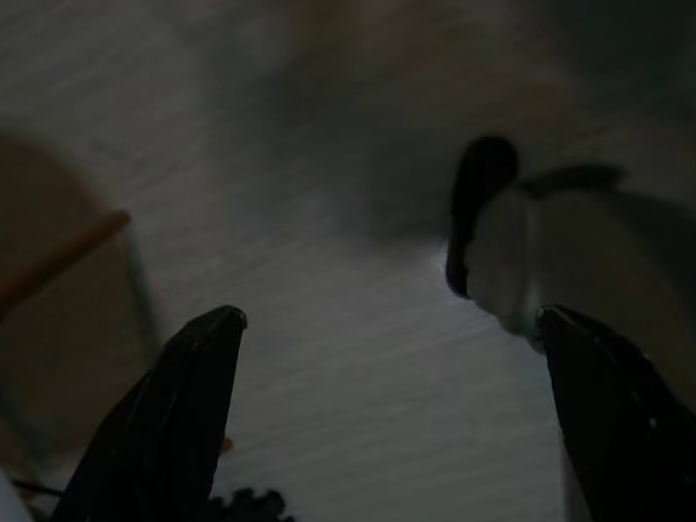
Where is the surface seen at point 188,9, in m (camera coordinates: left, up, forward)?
(0.188, 0.298, 0.591)

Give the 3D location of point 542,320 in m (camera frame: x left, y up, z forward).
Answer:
(-0.045, -0.014, 0.113)

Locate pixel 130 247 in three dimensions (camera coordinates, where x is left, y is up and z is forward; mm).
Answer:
(315, 19, 722)

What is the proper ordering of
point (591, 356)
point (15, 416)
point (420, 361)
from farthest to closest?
point (15, 416) > point (420, 361) > point (591, 356)

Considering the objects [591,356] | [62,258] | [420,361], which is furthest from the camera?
[420,361]

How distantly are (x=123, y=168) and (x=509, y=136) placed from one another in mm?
508

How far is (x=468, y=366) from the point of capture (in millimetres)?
680

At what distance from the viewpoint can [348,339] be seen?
2.312 feet

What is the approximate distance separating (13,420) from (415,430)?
2.345ft

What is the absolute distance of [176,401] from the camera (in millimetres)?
75

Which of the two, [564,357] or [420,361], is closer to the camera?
[564,357]

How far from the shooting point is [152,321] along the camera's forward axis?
0.74 m

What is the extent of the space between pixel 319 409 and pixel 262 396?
91 mm

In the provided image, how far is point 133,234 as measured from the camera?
2.353 feet

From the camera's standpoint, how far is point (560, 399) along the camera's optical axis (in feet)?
0.33

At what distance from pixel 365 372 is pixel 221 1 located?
512mm

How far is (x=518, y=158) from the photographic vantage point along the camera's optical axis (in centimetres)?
58.0

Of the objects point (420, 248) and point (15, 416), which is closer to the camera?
point (420, 248)

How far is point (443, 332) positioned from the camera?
0.68m

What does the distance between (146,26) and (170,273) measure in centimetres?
32.5

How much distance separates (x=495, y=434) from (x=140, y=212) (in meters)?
0.59

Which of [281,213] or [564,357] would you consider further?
[281,213]

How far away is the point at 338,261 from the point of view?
2.199 feet
